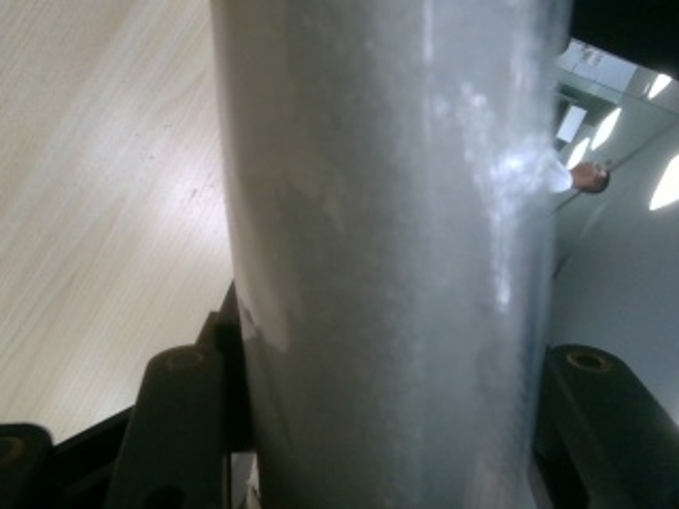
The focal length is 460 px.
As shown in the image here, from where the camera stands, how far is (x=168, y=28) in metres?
0.219

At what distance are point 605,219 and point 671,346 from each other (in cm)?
75.5

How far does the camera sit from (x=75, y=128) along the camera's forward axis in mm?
194

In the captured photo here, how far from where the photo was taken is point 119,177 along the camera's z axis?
0.779ft

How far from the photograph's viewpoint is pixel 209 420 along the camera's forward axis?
0.193ft

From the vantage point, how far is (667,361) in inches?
86.31

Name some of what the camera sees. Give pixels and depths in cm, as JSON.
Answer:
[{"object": "bag", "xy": [387, 213], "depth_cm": 6.0}]

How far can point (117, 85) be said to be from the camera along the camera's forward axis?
0.678 feet

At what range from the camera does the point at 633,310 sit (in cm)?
236.6

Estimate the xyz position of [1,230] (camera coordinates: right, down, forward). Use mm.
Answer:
(-141, -10, 183)

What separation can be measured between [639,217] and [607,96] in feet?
2.634

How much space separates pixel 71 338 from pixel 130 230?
0.074 meters

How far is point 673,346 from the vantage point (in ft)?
7.236

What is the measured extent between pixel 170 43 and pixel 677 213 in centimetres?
289.2

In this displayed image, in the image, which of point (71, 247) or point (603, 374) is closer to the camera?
point (603, 374)

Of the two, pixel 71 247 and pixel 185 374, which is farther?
pixel 71 247

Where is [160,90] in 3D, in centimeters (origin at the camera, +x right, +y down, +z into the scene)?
(-9.4, -8.6, 23.4)

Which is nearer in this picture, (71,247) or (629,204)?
(71,247)
